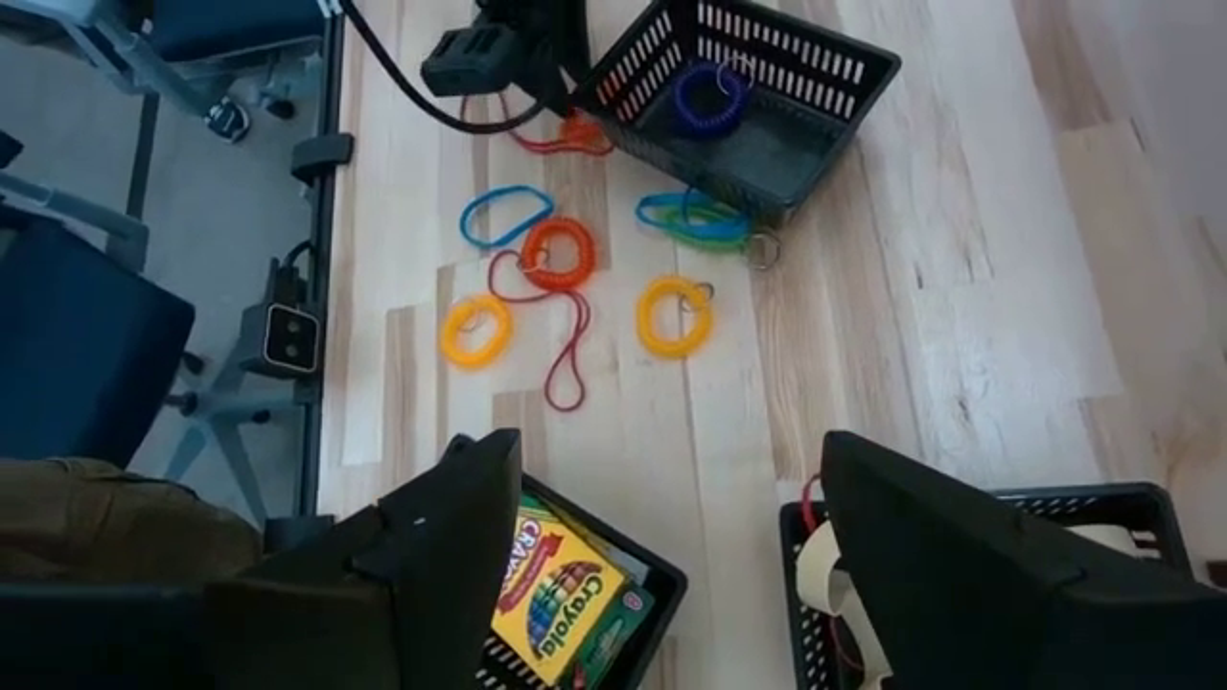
### How wide do my fingers need to spread to hold the orange coil (cm)? Digits only.
5.1

